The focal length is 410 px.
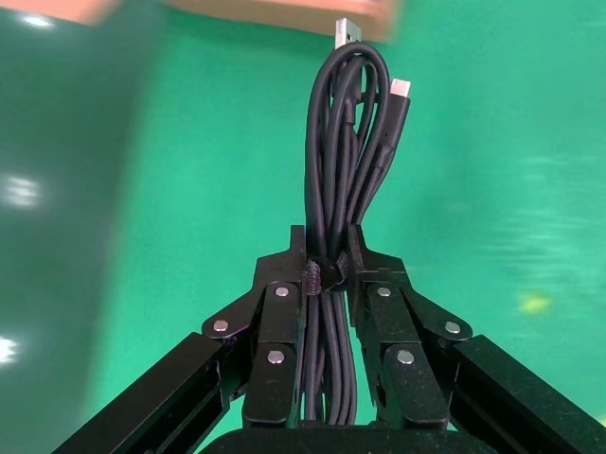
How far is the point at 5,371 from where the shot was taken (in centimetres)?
43.4

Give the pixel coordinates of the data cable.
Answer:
(347,152)

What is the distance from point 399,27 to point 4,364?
0.499 meters

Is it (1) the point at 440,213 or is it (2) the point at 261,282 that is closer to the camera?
(2) the point at 261,282

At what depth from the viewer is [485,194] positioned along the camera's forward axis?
0.266 m

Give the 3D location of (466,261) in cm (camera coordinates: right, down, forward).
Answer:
(10.9, 2.3, 27.4)

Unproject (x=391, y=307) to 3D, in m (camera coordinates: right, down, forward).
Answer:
(0.024, 0.022, 0.112)

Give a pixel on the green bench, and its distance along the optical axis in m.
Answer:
[518, 170], 0.259 m

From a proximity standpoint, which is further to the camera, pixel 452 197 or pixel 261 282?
pixel 452 197

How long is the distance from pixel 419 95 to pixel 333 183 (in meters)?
0.152

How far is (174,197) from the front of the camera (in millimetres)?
344

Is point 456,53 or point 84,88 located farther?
point 84,88

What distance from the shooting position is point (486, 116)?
261 mm

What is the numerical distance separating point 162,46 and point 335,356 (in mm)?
292

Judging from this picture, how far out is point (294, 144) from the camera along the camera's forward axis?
1.000 feet

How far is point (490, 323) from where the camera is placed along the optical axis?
0.274 m

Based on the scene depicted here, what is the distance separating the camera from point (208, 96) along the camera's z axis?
0.324 meters

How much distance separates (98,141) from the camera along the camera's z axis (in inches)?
14.35

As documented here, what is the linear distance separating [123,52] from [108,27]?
2.6 cm
